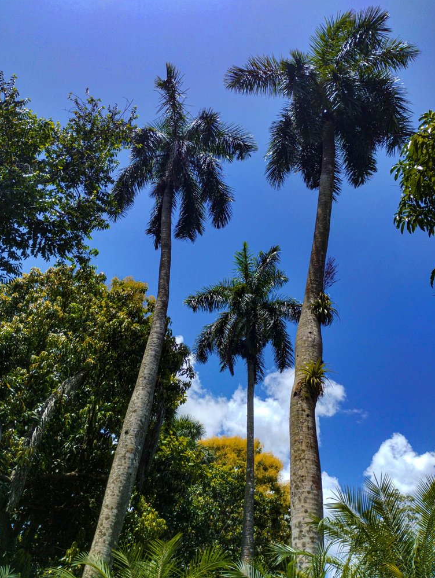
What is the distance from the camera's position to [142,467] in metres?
11.1

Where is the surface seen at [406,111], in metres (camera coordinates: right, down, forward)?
(5.15, -4.84, 11.44)

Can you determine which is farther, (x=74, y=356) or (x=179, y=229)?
(x=179, y=229)

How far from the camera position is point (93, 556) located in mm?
5565

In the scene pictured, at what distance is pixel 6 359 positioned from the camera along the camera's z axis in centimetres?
1241

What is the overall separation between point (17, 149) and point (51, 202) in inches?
57.2

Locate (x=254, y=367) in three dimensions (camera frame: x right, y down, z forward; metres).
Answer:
(1.83, 3.82, 20.46)

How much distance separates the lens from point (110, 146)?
10377 mm

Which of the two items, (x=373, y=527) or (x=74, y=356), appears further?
(x=74, y=356)

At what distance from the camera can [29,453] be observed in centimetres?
913

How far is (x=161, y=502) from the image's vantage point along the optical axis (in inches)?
512

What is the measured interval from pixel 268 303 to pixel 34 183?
1399 cm

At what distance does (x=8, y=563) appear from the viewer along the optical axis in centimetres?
1043

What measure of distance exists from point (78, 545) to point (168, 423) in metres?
4.16

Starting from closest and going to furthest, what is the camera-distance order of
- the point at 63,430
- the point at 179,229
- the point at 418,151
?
the point at 418,151
the point at 63,430
the point at 179,229

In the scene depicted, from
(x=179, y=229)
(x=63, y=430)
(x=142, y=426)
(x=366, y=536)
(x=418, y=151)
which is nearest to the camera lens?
(x=366, y=536)

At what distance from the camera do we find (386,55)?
11.4m

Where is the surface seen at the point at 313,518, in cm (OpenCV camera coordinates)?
(124, 297, 541)

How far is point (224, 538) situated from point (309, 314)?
16764 millimetres

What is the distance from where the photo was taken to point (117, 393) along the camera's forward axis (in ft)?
43.3

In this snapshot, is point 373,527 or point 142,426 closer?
point 373,527

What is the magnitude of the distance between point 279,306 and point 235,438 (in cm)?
1134

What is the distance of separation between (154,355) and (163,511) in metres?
6.20
